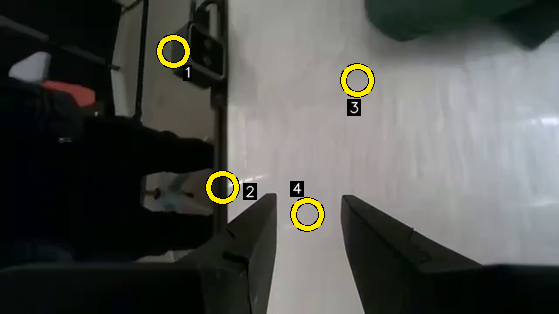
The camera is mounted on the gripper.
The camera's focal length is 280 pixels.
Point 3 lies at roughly 22.6 centimetres from the camera.
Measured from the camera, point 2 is 28.0 centimetres away.
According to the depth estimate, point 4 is 22.6 centimetres from the camera.
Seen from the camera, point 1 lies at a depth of 26.9 centimetres.
